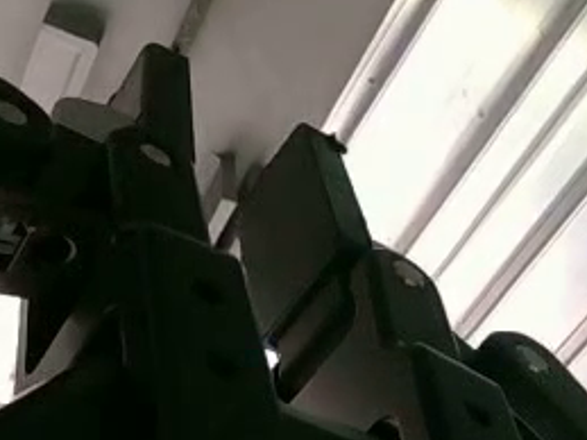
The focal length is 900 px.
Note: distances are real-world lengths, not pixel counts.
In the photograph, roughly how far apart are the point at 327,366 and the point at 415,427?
1.08 inches

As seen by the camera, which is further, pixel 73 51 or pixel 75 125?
pixel 73 51

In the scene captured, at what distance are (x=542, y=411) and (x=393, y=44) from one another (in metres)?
0.171

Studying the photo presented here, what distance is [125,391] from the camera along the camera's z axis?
3.26 inches

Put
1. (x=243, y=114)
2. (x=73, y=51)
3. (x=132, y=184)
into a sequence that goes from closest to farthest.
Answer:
(x=132, y=184) → (x=73, y=51) → (x=243, y=114)

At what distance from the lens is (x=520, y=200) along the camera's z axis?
1.012 feet

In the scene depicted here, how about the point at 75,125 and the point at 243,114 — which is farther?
the point at 243,114

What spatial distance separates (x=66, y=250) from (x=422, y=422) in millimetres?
46

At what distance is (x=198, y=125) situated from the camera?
275 millimetres

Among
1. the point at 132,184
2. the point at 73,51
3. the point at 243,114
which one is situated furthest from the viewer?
the point at 243,114

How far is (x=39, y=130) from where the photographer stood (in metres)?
0.109

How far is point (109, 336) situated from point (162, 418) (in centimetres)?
1.9

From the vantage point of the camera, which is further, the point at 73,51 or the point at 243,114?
the point at 243,114

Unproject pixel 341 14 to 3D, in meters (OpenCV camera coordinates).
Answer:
(0.013, -0.059, 0.259)

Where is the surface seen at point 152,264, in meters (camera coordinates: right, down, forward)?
(-0.014, 0.004, 0.091)

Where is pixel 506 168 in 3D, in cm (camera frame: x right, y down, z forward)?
(6.8, -1.7, 30.1)

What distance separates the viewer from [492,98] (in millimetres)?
286

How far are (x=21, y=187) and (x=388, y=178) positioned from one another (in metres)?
0.206

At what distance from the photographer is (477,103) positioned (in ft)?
0.942

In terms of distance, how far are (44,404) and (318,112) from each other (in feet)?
0.677

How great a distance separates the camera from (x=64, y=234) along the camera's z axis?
107mm

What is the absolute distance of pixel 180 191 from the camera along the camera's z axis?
114 millimetres

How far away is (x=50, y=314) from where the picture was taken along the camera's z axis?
0.355 ft
